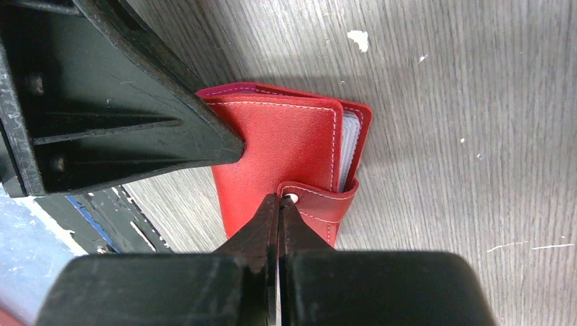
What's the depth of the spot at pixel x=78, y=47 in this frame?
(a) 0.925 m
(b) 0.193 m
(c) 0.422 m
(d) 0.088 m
(d)
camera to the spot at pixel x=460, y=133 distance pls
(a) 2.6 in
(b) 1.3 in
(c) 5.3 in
(c)
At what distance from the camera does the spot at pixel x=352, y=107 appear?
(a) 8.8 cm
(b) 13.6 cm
(b)
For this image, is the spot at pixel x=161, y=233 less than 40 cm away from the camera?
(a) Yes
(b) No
(a)
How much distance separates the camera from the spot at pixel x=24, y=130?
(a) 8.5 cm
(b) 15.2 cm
(a)
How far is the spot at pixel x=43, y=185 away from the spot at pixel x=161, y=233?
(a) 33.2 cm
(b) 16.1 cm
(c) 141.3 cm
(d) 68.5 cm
(b)
